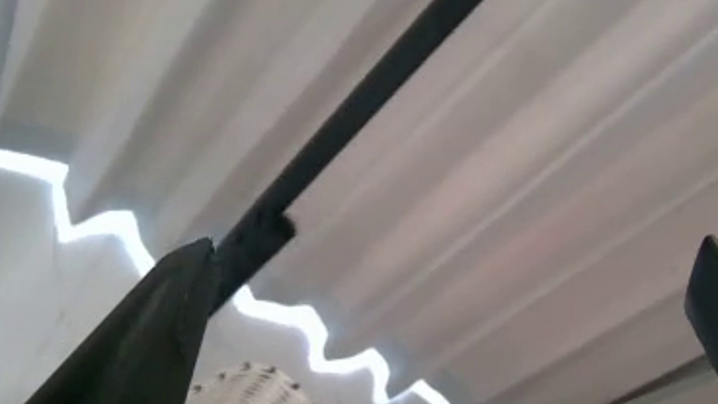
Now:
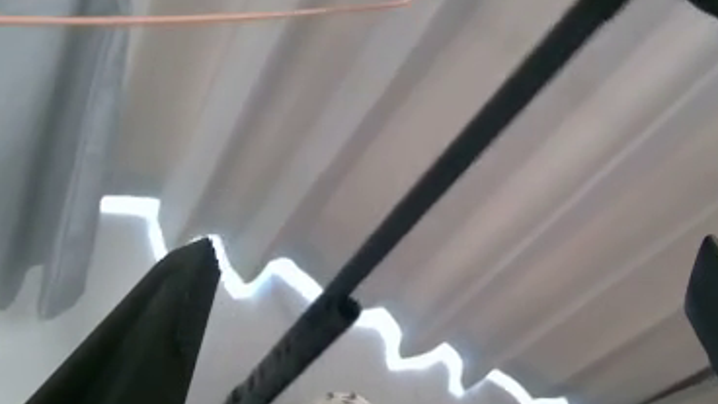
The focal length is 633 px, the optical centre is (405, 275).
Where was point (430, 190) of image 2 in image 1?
[397, 61]
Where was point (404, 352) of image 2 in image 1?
[329, 353]
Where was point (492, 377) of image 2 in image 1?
[418, 389]
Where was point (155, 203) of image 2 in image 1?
[64, 168]
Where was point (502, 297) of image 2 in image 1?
[437, 299]
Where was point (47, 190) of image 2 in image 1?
out of view
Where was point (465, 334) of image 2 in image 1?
[394, 340]
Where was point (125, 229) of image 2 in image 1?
[27, 186]
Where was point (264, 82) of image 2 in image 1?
[202, 31]
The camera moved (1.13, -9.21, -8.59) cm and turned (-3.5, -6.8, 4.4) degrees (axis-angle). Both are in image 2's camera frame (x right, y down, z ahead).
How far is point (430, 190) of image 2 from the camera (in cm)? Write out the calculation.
In image 1: (397, 61)
Lens distortion: small
Corrected for the turn = (397, 61) rotated by (3.5, 6.8, -4.4) degrees = (455, 14)
Shift in y = 14 - 190 = -176 px
Pixels from centre = 14 - 275 = -261 px
Depth = (focal length · move down - pixels from centre · move ahead) / shift = (633 · (-9.21) - (-261) · (-8.59)) / (-176) = (-5829.93 - 2241.99) / (-176) = -8071.92 / (-176) = 45.9 cm
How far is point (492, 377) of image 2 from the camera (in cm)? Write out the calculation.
In image 1: (418, 389)
Lens distortion: small
Corrected for the turn = (418, 389) rotated by (3.5, 6.8, -4.4) degrees = (500, 346)
Shift in y = 346 - 377 = -31 px
Pixels from centre = 346 - 275 = 71 px
Depth = (focal length · move down - pixels from centre · move ahead) / shift = (633 · (-9.21) - 71 · (-8.59)) / (-31) = (-5829.93 - (-609.89)) / (-31) = -5220.04 / (-31) = 168.4 cm
